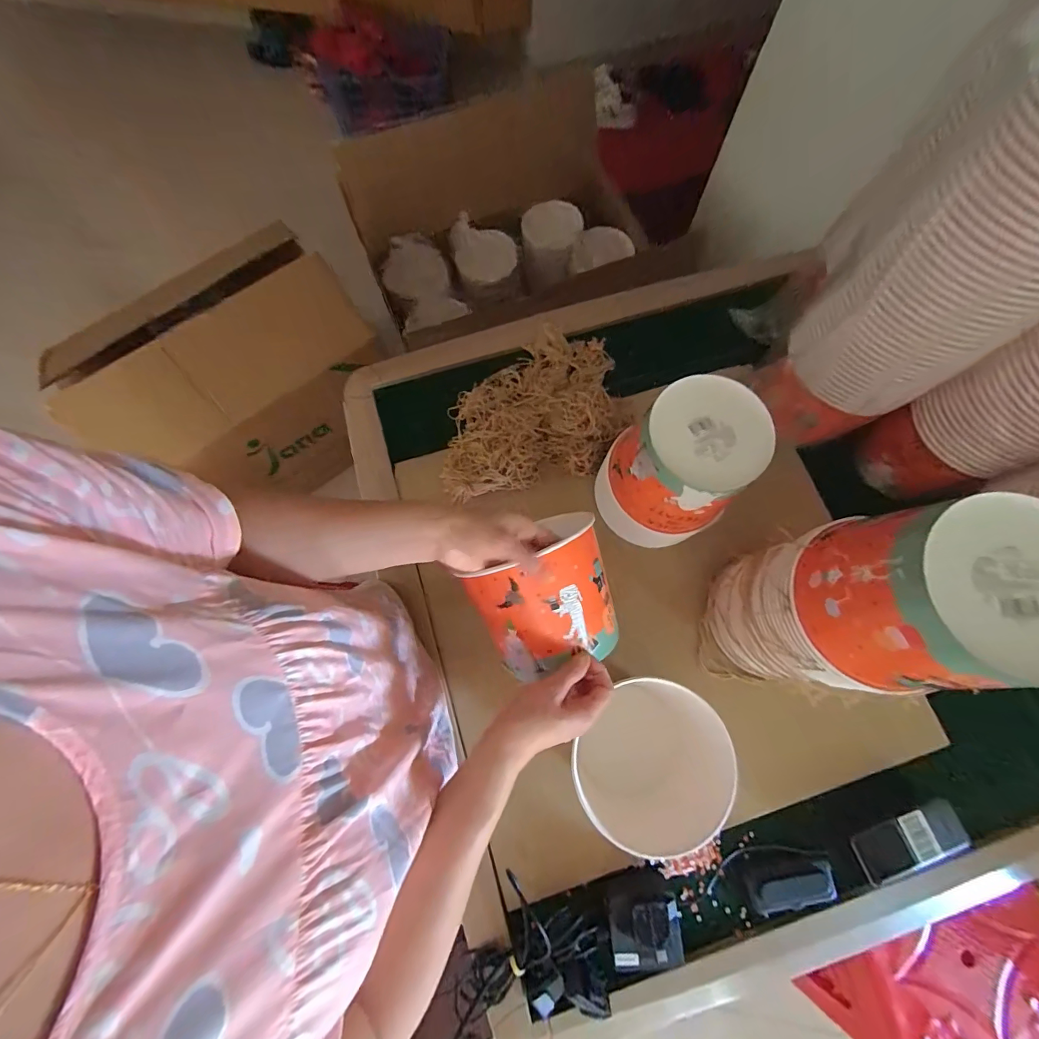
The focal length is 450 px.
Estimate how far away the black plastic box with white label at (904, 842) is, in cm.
52.0
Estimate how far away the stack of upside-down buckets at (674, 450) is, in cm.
55.8
